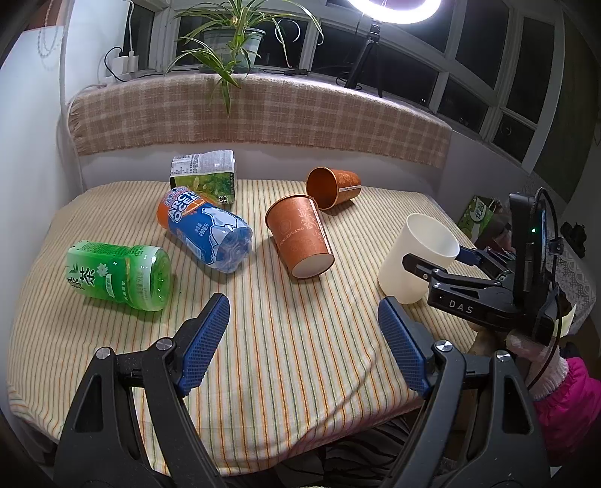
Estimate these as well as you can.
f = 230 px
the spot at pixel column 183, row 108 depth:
33.0 cm
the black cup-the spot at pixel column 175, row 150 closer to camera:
not in this picture
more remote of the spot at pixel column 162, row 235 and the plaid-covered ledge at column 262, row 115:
the plaid-covered ledge at column 262, row 115
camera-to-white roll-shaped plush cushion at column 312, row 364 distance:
no white roll-shaped plush cushion in this image
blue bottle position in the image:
column 207, row 232
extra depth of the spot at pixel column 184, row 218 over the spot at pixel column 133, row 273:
7.0 cm
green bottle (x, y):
column 119, row 273
